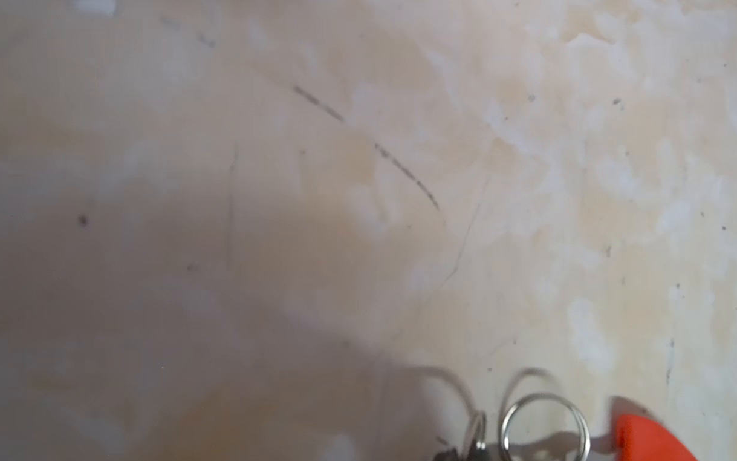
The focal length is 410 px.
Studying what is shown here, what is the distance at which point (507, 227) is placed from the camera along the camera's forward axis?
4.72 inches

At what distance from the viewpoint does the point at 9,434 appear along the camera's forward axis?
0.289ft

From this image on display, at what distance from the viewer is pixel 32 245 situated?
95mm

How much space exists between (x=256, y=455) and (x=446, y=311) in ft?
0.176

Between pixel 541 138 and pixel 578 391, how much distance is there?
78 mm

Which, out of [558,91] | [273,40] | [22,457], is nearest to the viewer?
[22,457]

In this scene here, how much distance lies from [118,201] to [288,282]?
37 millimetres

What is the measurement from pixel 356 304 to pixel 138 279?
1.77 inches

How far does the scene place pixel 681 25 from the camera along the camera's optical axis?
0.161 metres

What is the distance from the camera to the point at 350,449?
3.89 inches

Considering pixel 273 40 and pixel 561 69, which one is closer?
pixel 273 40

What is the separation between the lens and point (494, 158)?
0.123 metres

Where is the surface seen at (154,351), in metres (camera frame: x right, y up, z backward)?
(-0.042, -0.023, -0.095)

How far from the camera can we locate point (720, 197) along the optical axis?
0.485 feet

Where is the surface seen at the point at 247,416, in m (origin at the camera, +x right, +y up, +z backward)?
(-0.025, -0.038, -0.096)

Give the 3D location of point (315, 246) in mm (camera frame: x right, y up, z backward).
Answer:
(-12, -4, -106)

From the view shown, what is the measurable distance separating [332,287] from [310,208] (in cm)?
1.9

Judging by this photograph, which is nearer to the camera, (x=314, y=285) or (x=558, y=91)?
(x=314, y=285)

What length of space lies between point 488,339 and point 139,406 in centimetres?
8.1

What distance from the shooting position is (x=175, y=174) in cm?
10.3

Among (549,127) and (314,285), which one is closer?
(314,285)

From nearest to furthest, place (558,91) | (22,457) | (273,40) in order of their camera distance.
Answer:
(22,457), (273,40), (558,91)

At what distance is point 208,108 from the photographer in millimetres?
107
